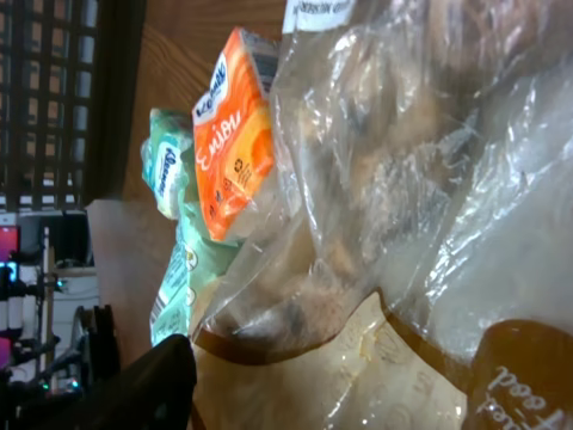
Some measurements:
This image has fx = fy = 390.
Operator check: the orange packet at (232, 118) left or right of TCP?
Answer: left
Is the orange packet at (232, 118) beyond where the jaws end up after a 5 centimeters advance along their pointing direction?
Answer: yep
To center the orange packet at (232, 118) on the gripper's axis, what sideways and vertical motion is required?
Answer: left by 3.2 centimeters, then up by 4.4 centimeters
